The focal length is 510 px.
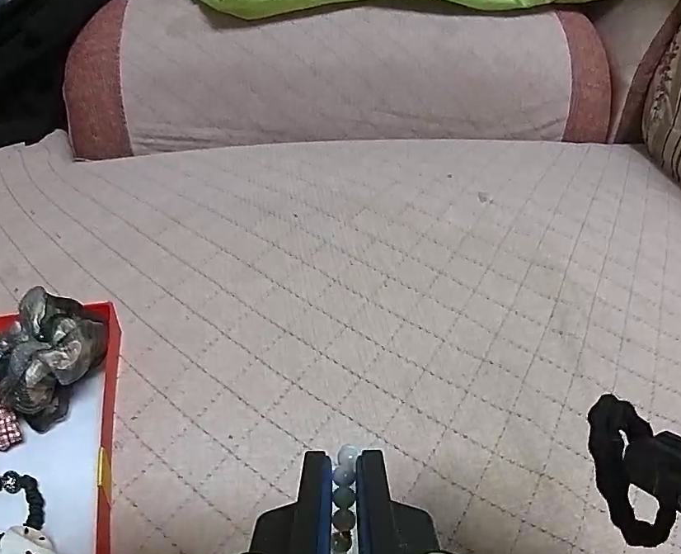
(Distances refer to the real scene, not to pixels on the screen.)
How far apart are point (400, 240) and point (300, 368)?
0.174m

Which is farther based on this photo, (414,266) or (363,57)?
(363,57)

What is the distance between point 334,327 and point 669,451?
0.269m

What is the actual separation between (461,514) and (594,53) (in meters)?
0.725

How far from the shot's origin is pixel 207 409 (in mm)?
316

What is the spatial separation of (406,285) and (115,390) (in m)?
0.245

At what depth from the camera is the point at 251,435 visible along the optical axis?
30.5cm

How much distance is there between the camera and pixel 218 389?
33.0cm

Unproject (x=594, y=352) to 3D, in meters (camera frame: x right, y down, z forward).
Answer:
(0.204, 0.057, 0.369)

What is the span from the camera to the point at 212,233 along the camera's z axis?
1.530 ft

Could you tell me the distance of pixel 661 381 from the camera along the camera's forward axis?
13.61 inches

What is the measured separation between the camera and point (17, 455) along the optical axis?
0.869ft

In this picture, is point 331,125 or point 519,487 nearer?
point 519,487

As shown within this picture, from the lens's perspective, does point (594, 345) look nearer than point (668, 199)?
Yes

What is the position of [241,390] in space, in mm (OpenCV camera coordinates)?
(-67, 76, 331)

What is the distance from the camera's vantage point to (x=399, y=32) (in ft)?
2.033

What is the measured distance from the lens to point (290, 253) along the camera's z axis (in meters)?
0.446

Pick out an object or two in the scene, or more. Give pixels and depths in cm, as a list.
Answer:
- quilted pink bed cover (349,279): 42.6 cm
